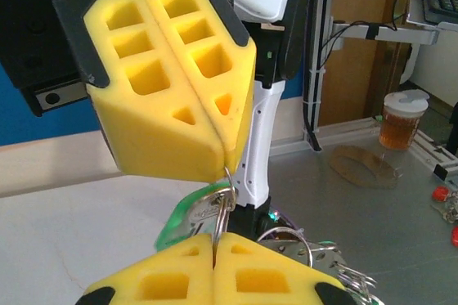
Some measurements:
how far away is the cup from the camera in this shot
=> 733 mm
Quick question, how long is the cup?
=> 145 mm
